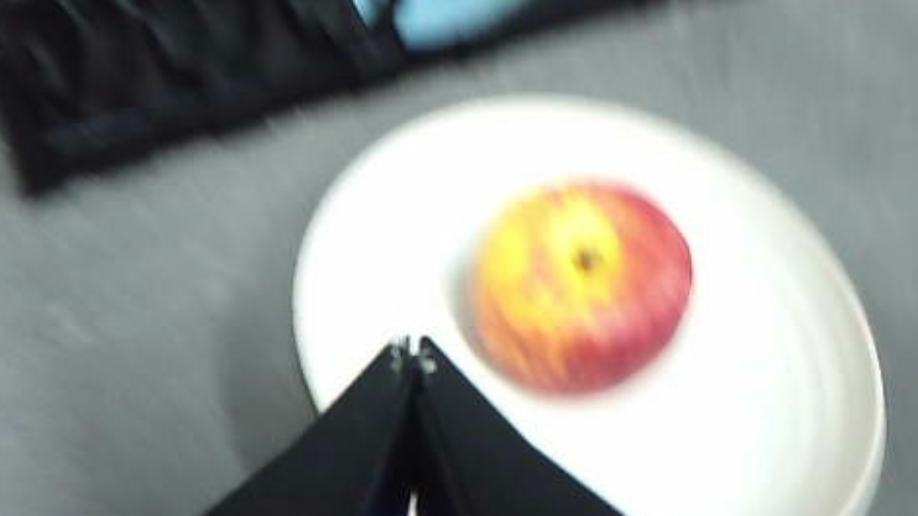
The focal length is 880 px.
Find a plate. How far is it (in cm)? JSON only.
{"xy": [747, 401], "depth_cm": 31.2}
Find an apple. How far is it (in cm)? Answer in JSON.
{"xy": [581, 282], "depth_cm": 27.6}
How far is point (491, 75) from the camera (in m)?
0.43
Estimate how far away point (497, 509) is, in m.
0.08
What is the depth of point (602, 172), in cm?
37.0
